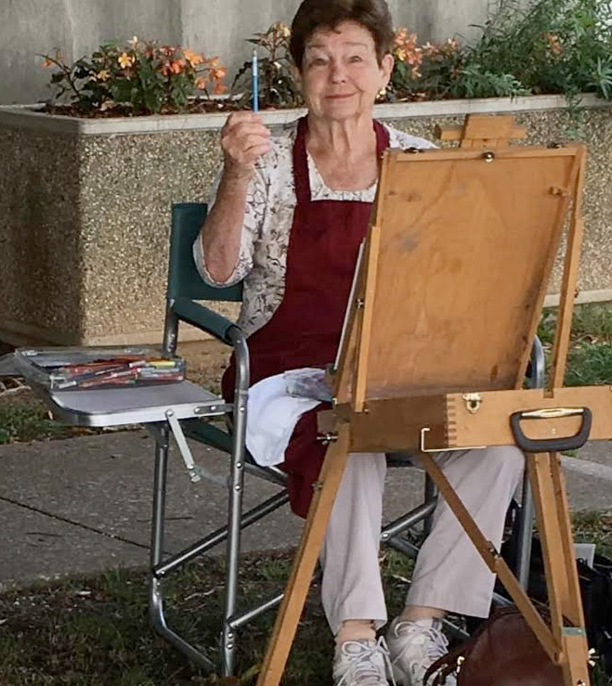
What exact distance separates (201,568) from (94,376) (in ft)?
2.92

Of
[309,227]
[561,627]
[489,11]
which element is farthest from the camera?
[489,11]

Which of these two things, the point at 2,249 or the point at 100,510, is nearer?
the point at 100,510

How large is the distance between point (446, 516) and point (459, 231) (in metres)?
0.70

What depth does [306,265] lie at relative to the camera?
3934 millimetres

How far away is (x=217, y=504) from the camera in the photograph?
16.5 feet

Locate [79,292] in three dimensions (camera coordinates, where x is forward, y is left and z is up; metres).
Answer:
(6.35, 0.77, 0.17)

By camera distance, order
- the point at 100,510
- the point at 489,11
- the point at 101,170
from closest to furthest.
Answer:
the point at 100,510
the point at 101,170
the point at 489,11

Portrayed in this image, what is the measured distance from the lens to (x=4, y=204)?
265 inches

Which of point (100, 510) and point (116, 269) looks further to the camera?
point (116, 269)

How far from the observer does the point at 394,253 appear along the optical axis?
3.28 meters

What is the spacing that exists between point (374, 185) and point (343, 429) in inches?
31.6

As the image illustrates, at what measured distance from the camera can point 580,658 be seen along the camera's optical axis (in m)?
3.20

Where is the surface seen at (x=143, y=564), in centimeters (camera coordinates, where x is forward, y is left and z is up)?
(452, 40, -54)

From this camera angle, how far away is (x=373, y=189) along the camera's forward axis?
13.2 ft

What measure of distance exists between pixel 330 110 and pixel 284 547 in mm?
1262

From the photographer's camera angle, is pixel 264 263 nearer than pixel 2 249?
Yes

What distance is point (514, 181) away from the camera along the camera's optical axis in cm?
328

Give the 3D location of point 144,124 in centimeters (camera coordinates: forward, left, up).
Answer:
(637, 55, 75)

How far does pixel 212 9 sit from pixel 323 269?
3.57 meters

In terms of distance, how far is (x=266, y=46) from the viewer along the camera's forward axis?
711cm

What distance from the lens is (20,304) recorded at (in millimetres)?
6714

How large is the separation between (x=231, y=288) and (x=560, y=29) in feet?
12.8
